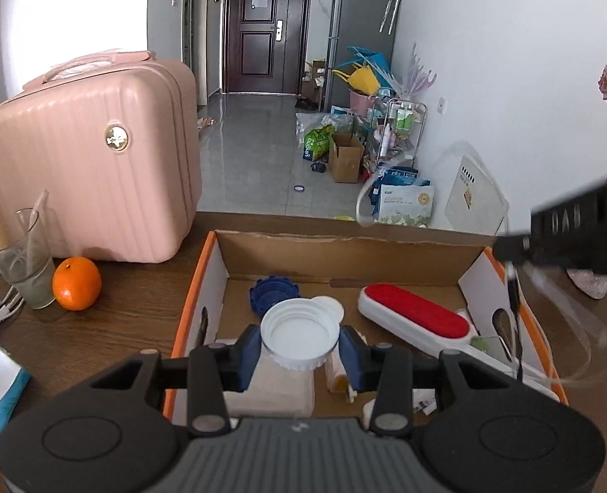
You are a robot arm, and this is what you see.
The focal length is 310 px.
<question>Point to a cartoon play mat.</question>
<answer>I can't find the cartoon play mat in this picture.</answer>
<question>Locate a white screw lid with one point.</question>
<answer>(300, 339)</answer>
<question>Point to a cardboard box, then give the depth in m.</question>
<answer>(346, 249), 0.3 m</answer>
